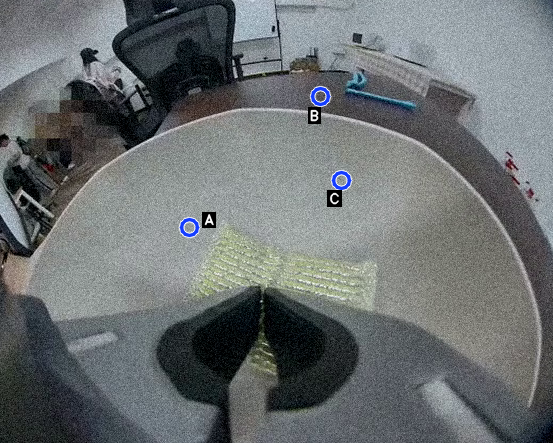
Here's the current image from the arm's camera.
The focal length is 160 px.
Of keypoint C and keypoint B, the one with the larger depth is keypoint B.
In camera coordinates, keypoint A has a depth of five inches.
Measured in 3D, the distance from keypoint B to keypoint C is fourteen inches.
